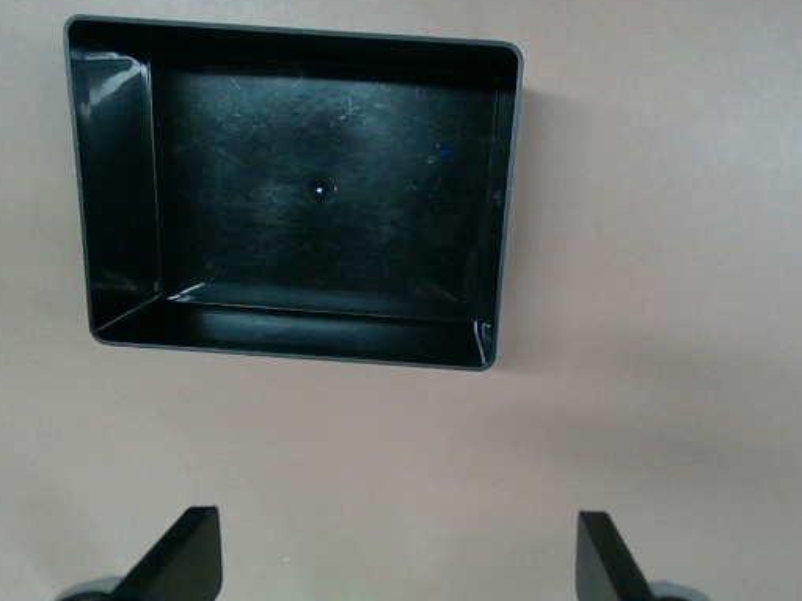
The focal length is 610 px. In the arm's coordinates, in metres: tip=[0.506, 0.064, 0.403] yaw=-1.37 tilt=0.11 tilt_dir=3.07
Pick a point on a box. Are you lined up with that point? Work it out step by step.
Box: pixel (317, 193)
Going straight down, the gripper lands at: (442, 272)
Error right in the image ≈ -0.109 m
Error up in the image ≈ 0.072 m
Image right, in the arm's axes = (cos(yaw), sin(yaw)) = (cos(-1.37), sin(-1.37)) = (0.199, -0.980)
Image up, in the arm's axes = (-sin(yaw), cos(yaw)) = (0.980, 0.199)
Move = error right * image right + error up * image up = -0.109 * (0.199, -0.980) + 0.072 * (0.980, 0.199) = (0.049, 0.121) m
New position = tip + move = (0.506, 0.064) + (0.049, 0.121) = (0.555, 0.185) m
Distance to move = sqrt(0.049^2 + 0.121^2) = 0.131 m
Lined up (within 0.02 m)? 0.131 >= 0.02, so no
